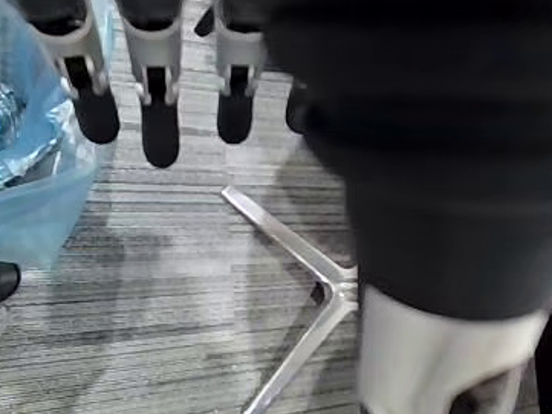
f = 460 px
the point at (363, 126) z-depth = 0.056 meters
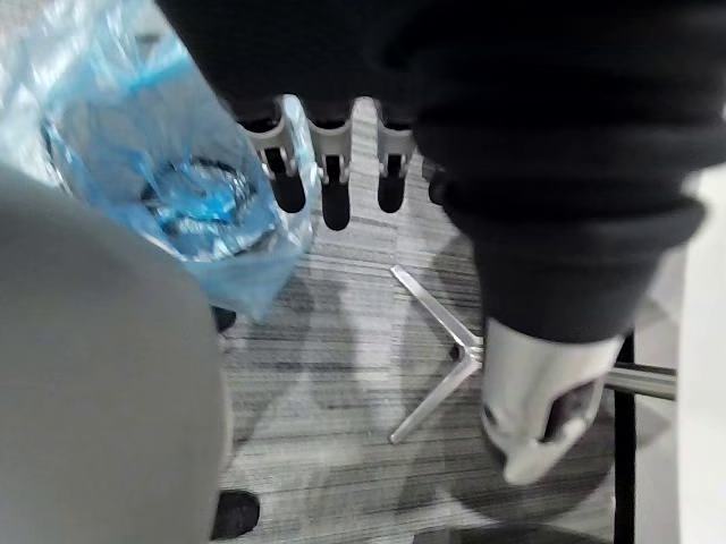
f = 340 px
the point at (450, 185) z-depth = 0.061 meters
